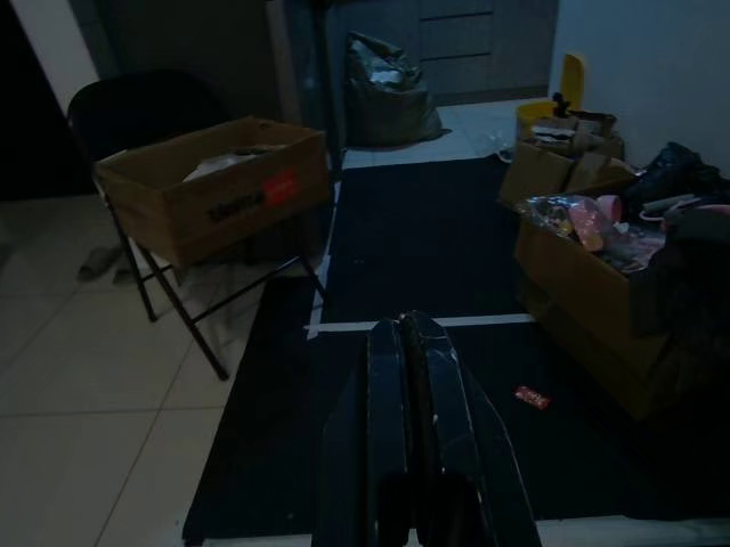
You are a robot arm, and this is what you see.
**Question:** What's nearer the camera in this picture, the spot at pixel (570, 188) or the spot at pixel (222, 378)?
**Answer:** spot at pixel (222, 378)

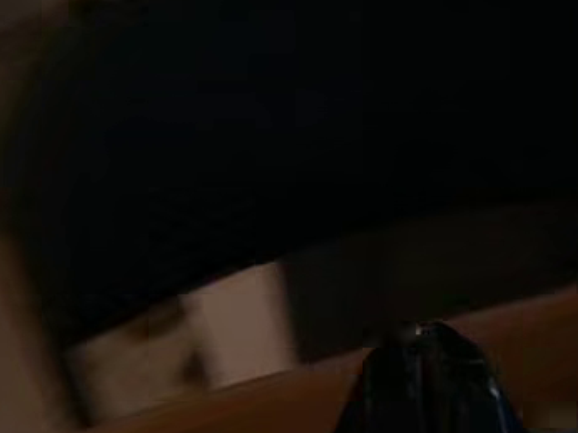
**Question:** What's nearer the camera in this picture, the spot at pixel (64, 276) or the spot at pixel (241, 346)?
**Answer:** spot at pixel (64, 276)

